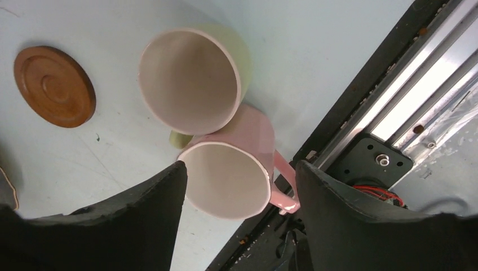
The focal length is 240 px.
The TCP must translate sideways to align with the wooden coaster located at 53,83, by 24.6 centimetres to the left.
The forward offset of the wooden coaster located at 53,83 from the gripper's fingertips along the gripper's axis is 17.3 centimetres.
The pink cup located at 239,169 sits 6.7 centimetres from the gripper's fingertips.
